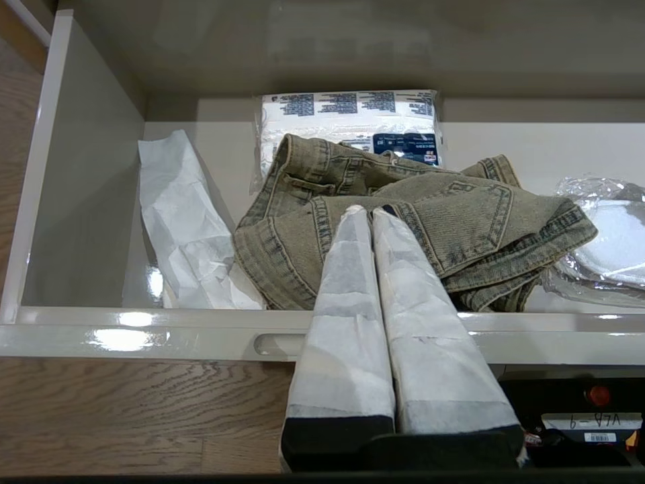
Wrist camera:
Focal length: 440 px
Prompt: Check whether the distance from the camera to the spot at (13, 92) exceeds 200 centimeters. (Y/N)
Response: N.

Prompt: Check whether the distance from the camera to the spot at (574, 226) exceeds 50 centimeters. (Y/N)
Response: N.

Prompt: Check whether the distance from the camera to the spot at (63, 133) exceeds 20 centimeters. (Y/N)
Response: Y.

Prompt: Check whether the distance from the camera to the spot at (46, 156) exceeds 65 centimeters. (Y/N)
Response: N.

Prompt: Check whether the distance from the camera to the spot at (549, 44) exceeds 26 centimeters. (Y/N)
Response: Y.

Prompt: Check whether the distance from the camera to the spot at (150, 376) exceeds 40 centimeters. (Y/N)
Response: Y.

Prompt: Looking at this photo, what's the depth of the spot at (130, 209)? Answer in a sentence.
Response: The depth at the spot at (130, 209) is 48.7 centimeters.

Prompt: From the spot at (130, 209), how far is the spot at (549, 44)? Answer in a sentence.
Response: The distance of the spot at (130, 209) from the spot at (549, 44) is about 46.2 centimeters.

